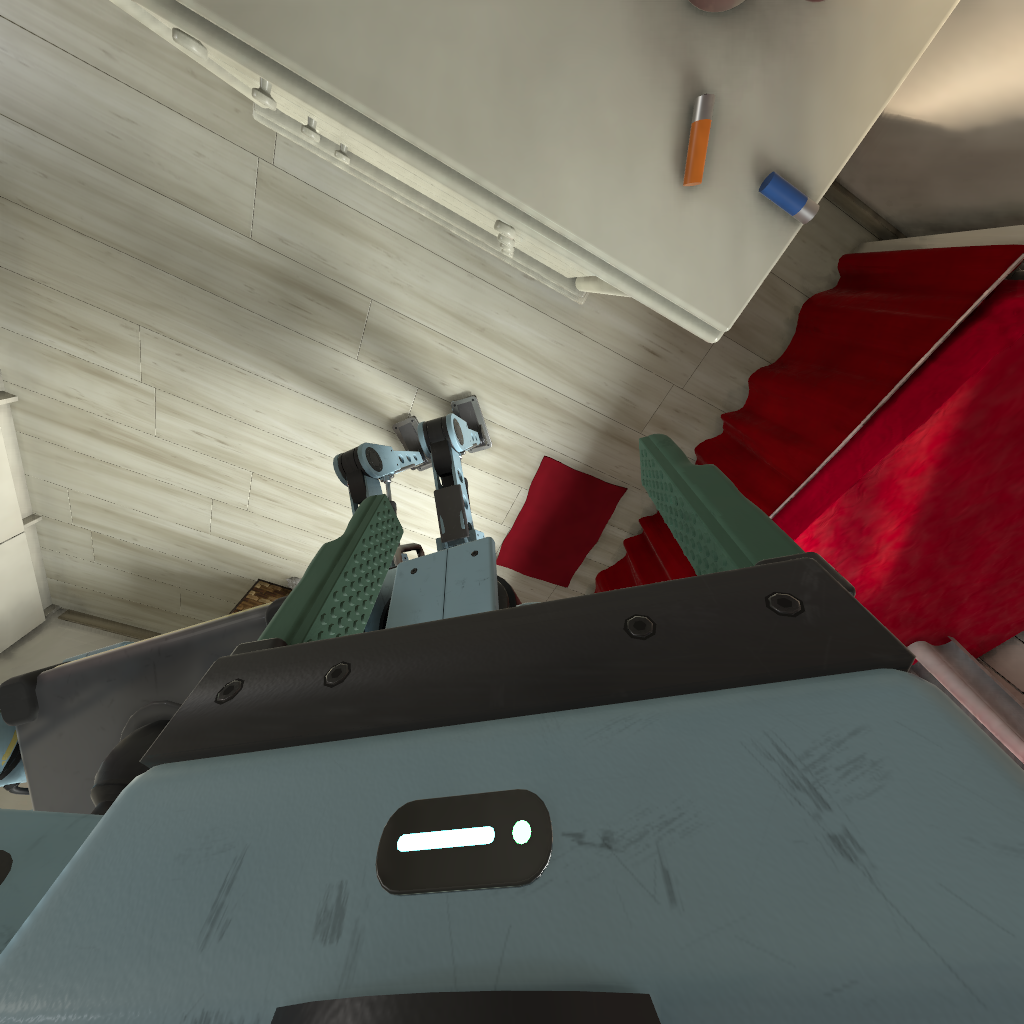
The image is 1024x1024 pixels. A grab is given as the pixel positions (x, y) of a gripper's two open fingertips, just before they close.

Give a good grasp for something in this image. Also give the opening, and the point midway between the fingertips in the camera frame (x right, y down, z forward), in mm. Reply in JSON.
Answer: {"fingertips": [[767, 224], [804, 175]], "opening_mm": 37, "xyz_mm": [226, -258, 313]}

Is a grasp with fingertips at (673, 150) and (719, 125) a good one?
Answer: Yes

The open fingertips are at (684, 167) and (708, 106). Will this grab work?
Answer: No

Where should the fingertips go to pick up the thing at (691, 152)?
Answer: [[672, 148], [717, 143]]

